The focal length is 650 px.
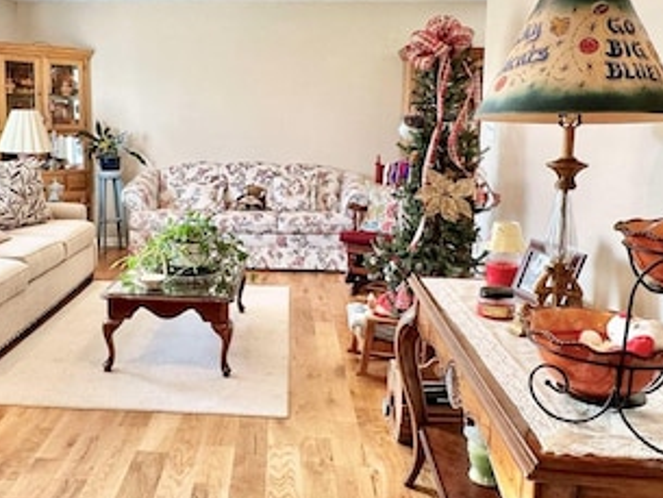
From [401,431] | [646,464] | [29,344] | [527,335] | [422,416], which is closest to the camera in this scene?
[646,464]

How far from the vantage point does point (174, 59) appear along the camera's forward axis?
627cm

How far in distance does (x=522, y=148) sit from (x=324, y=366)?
1.55m

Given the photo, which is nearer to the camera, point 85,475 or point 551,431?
point 551,431

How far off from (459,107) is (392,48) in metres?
3.72

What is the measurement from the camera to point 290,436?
109 inches

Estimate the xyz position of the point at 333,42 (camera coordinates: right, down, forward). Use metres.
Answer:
(0.00, -2.05, 6.32)

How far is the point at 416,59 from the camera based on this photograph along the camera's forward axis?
9.36 ft

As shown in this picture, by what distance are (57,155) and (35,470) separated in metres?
4.30

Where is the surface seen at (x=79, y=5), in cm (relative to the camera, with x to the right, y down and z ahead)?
(-257, -248, 614)

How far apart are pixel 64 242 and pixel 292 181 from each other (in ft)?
8.18

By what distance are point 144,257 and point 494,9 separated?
6.96ft

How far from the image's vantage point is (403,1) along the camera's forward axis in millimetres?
6178

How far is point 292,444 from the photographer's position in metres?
2.69

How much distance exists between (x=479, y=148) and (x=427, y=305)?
1.32m

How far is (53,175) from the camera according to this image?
5.73 meters

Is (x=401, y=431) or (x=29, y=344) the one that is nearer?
(x=401, y=431)

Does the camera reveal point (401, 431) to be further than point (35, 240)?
No

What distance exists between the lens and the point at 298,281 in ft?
17.7

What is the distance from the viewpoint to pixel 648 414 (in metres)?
1.25

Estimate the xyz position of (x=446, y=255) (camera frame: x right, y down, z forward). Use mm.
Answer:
(496, 18, 3005)

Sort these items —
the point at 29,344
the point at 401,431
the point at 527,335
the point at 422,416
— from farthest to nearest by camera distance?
the point at 29,344, the point at 401,431, the point at 422,416, the point at 527,335

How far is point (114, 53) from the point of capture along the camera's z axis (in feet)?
20.5
